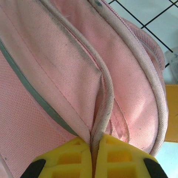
Please tell me the depth of the bag at 44,74 as seen from the camera. Tell me briefly. -> 10.1cm.
how far away is the spot at pixel 126,85 from the camera in this shot
Tell me briefly. -> Maybe 10.1cm.
distance camera the spot at pixel 56,22
Tell me briefly. -> About 9.6cm from the camera.
Tell me how far it is between the bag at 44,74 and the spot at pixel 166,114. Tell me briefly. -> 9.0cm
Could you tell me how far apart the spot at pixel 46,130 and the spot at pixel 153,87 really are? Tell me briefly. -> I get 8.4cm.
How far are the spot at pixel 126,85 and the spot at pixel 151,21 from each other? Tell me briefly. -> roughly 31.0cm
